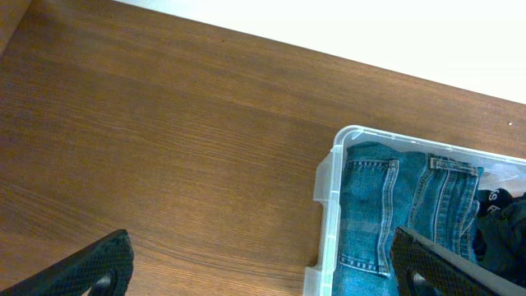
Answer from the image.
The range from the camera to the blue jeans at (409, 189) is 0.341 metres.
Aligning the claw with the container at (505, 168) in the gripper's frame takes 0.329 metres right and 0.110 metres down.
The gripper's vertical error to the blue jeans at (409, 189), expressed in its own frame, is 0.125 metres down.
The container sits 0.359 metres from the camera.
